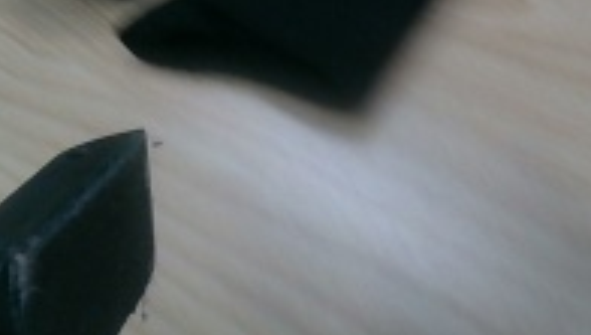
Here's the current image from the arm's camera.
[INFO] the point at (514, 16) depth value: 7.5 inches
[INFO] the point at (113, 58) depth: 8.0 inches
[INFO] the point at (46, 13) depth from viewpoint: 8.6 inches
[INFO] sensor-to-point at (173, 34) distance: 7.5 inches
[INFO] measured depth of the point at (529, 4): 7.6 inches
[INFO] lens-to-point at (22, 125) distance: 7.7 inches
[INFO] distance from camera to the point at (432, 155): 6.7 inches
